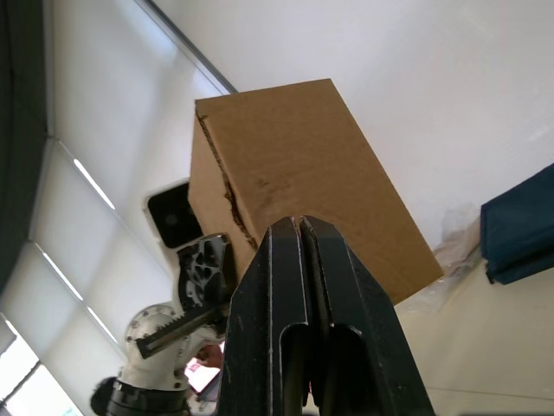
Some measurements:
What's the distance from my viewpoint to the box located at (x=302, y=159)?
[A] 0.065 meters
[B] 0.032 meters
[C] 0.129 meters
[C]
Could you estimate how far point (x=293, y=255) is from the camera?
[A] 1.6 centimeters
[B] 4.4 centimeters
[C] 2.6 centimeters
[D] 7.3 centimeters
[D]
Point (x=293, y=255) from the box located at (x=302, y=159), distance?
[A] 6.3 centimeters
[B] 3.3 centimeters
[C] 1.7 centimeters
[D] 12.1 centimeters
[A]
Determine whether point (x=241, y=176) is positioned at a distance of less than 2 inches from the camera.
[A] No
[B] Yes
[A]
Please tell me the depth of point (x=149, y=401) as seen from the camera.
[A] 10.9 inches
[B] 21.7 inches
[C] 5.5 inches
[A]
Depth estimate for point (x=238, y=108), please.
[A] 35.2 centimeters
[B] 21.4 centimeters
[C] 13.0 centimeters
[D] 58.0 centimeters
[C]
